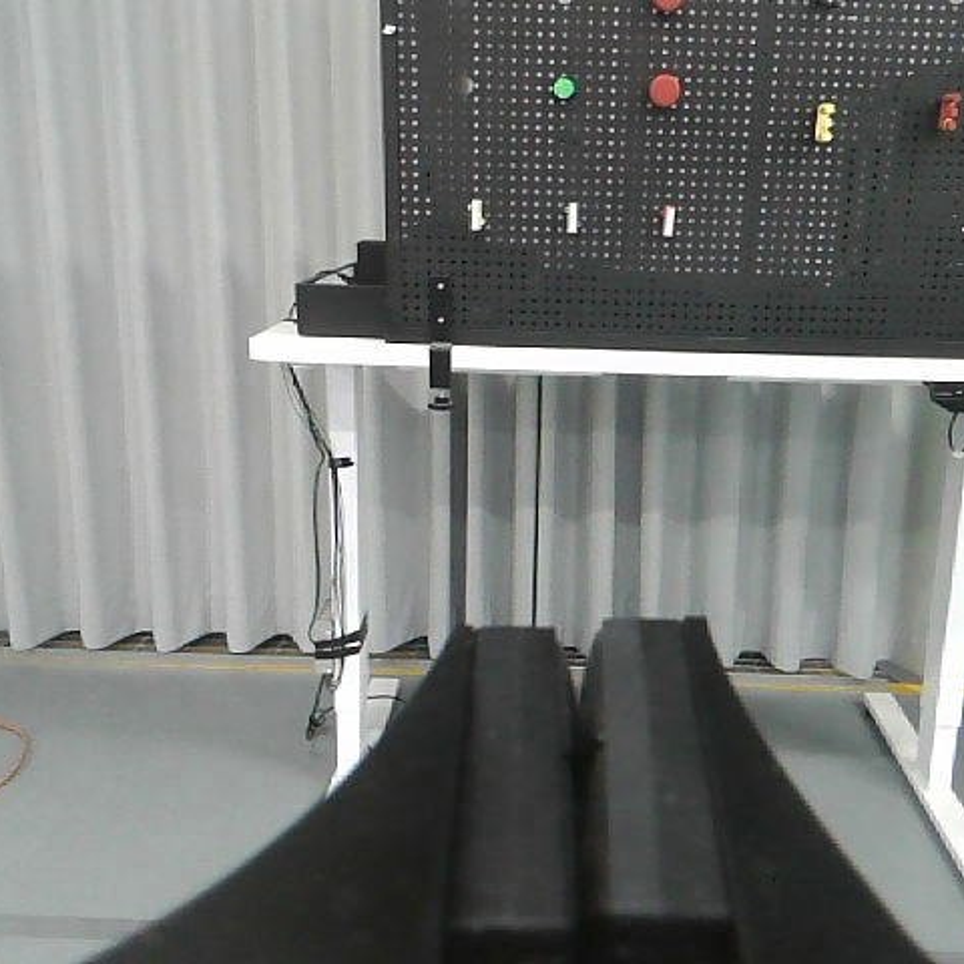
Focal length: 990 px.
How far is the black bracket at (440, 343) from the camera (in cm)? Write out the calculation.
Real span ≈ 17.7 cm
Edge pixels: (440, 278), (440, 410)
Span in the image = 410 − 278 = 132 px
Depth = focal length × real span ÷ span in the image = 990 × 17.7 ÷ 132 = 132.8 cm
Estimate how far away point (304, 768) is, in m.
1.825
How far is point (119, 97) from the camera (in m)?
1.922
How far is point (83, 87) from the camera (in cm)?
197.8
